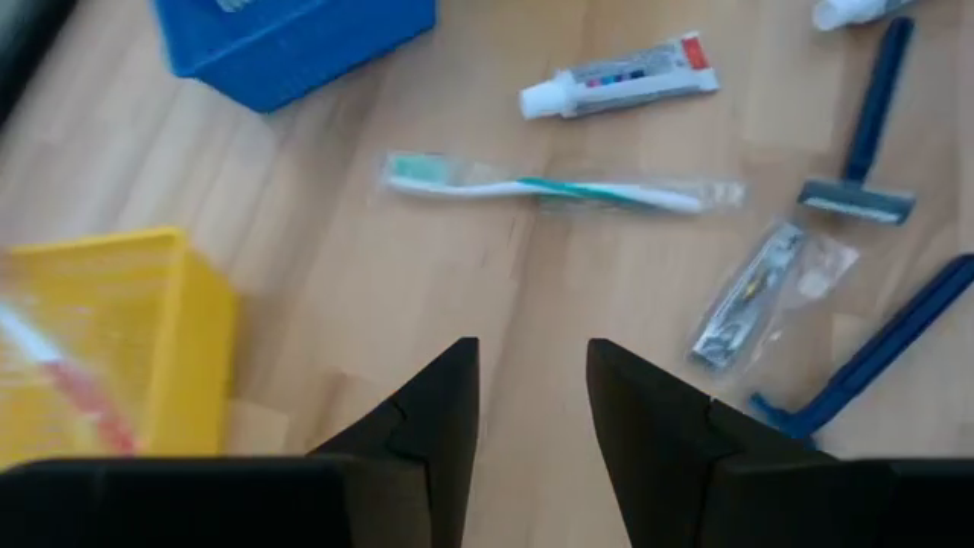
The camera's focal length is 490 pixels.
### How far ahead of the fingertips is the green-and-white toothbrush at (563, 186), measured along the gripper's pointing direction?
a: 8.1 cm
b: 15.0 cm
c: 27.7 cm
b

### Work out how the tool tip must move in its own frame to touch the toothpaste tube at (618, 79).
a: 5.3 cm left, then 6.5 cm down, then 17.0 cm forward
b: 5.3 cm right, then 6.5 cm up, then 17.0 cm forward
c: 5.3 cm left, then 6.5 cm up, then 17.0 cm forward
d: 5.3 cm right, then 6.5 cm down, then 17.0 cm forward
b

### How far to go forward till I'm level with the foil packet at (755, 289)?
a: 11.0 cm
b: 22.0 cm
a

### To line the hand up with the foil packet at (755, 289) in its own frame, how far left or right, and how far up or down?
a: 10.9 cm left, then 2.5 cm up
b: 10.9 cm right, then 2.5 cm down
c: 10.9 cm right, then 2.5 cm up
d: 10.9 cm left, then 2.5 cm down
b

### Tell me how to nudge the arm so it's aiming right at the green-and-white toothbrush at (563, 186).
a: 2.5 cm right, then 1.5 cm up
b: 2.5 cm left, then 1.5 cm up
a

